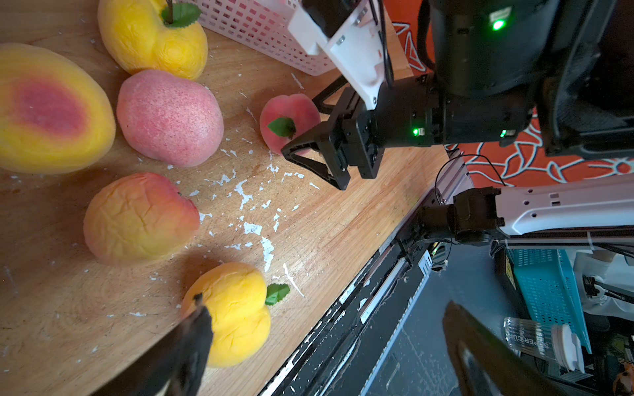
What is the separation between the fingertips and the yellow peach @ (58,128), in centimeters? 19.4
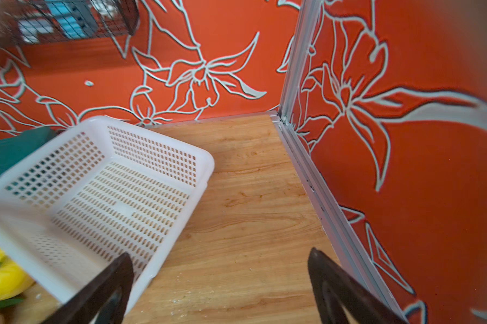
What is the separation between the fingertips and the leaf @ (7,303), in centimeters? 42.2
